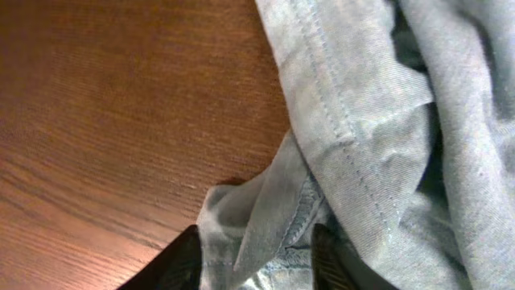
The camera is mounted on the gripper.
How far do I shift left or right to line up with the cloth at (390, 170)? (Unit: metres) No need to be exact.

0.05 m right

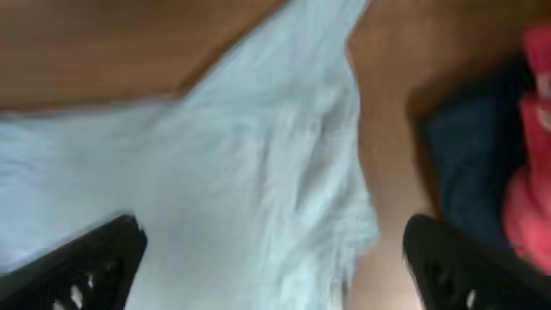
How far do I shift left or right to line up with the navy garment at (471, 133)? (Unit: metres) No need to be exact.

0.17 m right

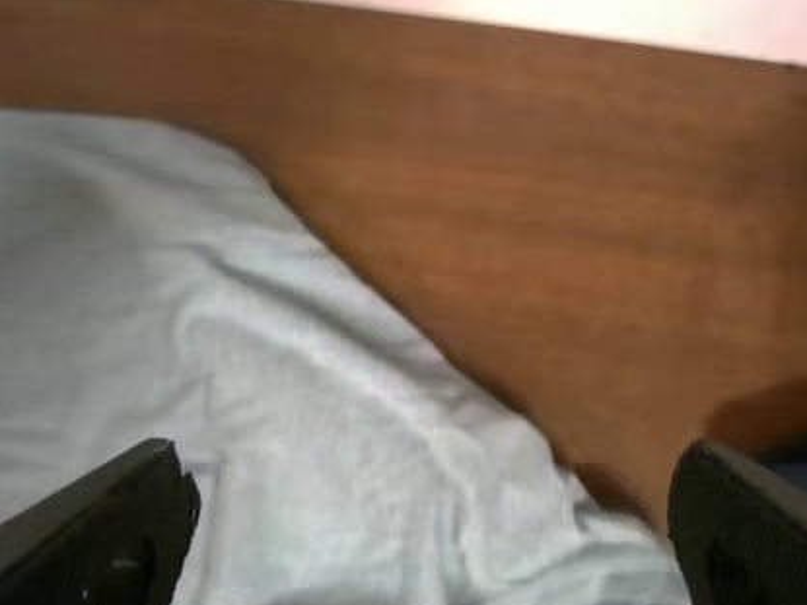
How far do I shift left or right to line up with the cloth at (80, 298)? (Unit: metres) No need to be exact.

0.18 m left

